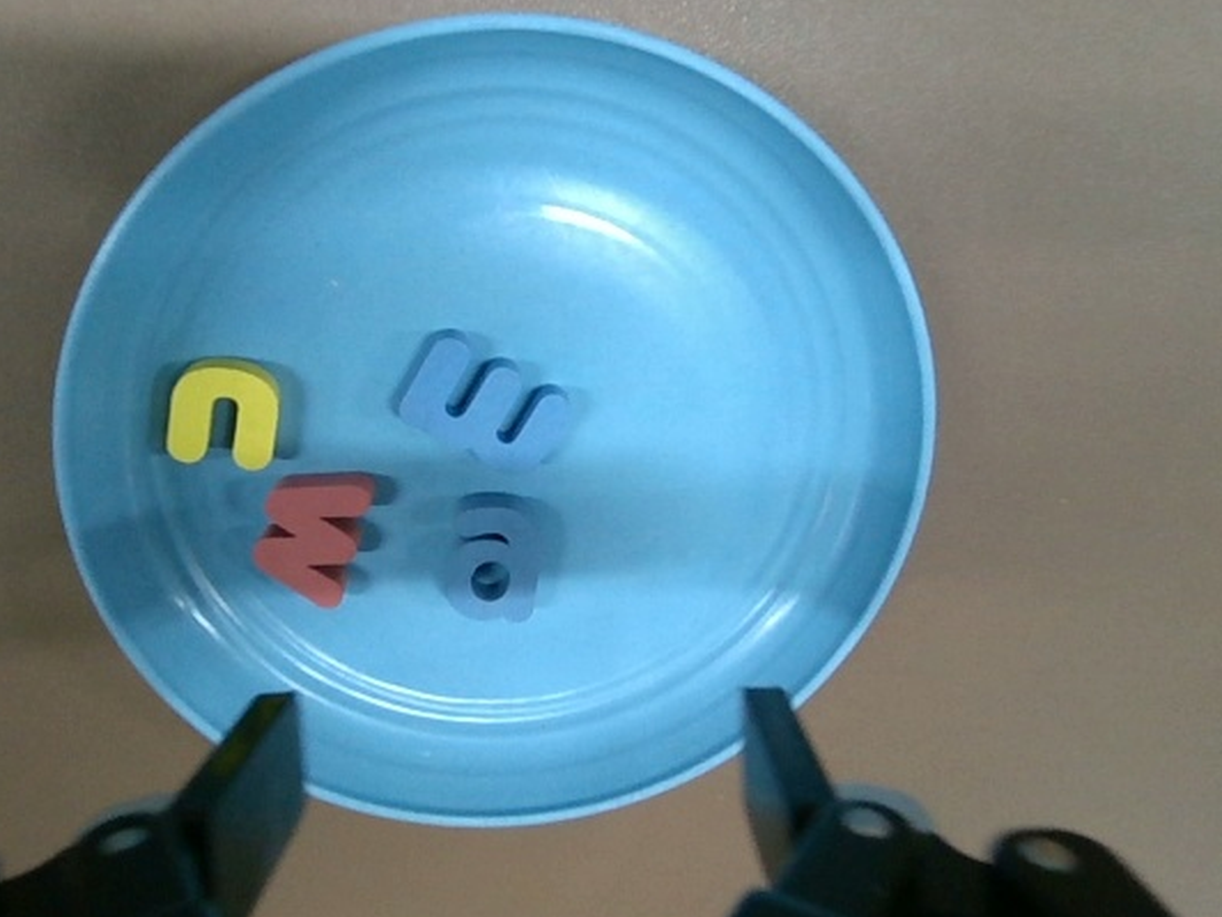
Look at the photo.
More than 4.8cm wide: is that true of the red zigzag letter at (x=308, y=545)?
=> no
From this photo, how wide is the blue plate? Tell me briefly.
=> Looks like 19.3cm.
